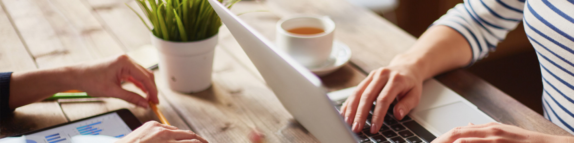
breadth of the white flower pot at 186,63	9.2 cm
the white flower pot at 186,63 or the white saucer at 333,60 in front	The white flower pot
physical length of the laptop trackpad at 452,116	9.4 cm
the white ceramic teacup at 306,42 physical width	8.6 cm
